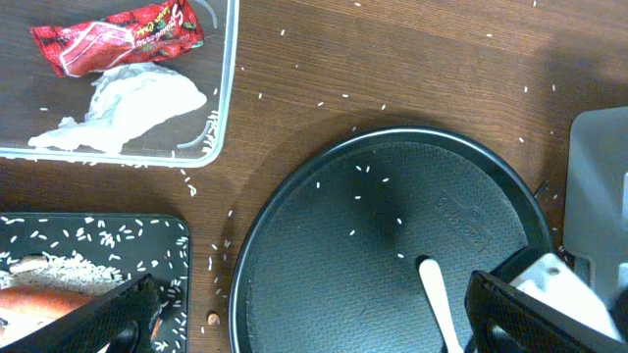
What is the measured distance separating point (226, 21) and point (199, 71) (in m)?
0.06

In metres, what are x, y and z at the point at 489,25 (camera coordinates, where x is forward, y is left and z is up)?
(0.371, -0.204, 0.178)

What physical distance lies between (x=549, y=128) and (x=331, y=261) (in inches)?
12.35

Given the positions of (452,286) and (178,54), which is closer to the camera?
(178,54)

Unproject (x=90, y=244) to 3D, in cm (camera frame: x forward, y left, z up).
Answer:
(28.1, 20.0, -6.0)

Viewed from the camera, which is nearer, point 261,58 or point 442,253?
point 261,58

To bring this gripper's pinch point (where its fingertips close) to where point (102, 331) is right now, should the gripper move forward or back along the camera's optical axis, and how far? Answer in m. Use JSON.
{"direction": "back", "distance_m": 0.024}

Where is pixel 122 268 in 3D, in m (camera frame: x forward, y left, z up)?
(0.286, 0.175, -0.083)

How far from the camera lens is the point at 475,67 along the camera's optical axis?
366mm

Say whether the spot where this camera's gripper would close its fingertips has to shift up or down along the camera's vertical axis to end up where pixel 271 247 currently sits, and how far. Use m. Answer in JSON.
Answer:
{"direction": "down", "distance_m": 0.036}

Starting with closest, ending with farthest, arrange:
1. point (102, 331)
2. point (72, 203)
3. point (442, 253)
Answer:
1. point (102, 331)
2. point (72, 203)
3. point (442, 253)

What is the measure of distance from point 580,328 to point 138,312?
0.10 m

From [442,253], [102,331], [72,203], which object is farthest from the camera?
[442,253]

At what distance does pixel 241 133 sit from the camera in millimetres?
312

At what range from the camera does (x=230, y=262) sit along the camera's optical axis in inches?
12.16

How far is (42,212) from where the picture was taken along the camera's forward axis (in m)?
0.27

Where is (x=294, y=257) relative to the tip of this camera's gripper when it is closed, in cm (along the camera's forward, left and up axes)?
(22.4, 1.9, -4.7)

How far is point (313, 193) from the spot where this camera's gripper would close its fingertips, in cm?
22.8

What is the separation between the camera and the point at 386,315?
338 mm

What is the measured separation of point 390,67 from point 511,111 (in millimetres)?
161

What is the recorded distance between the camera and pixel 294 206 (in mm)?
318

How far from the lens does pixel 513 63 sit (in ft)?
1.24

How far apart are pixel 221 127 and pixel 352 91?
140 millimetres

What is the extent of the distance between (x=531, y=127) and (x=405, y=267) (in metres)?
0.23

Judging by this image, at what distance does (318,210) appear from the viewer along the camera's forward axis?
32.3 centimetres

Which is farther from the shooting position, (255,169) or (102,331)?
(255,169)

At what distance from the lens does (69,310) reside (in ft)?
0.88
